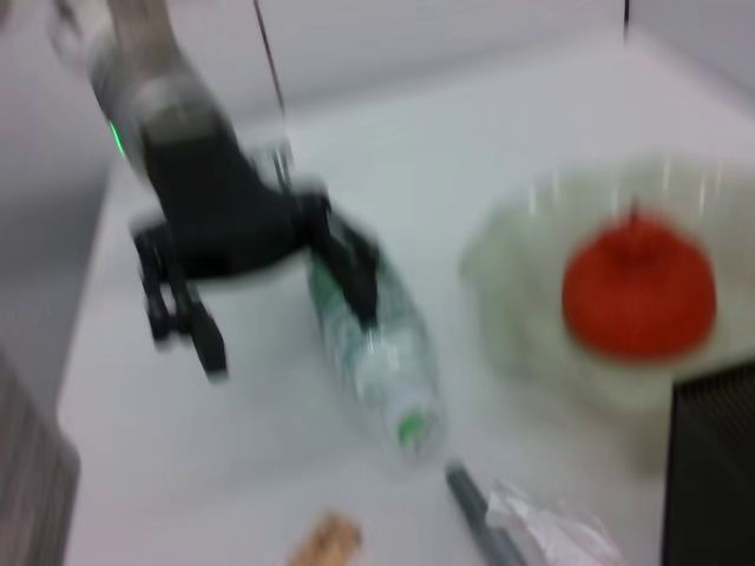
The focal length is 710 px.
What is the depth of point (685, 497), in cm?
27.3
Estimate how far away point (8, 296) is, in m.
0.862
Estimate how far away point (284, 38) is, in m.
0.780
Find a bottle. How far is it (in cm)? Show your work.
Location: (383, 360)
Endpoints: (335, 367), (427, 338)
Apparent size = sqrt((427 - 335)^2 + (367 - 338)^2) = 96 px
Real size ≈ 5.7 cm
Distance from the camera = focal length * real size / apparent size = 710 * 5.7 / 96 = 42.2 cm
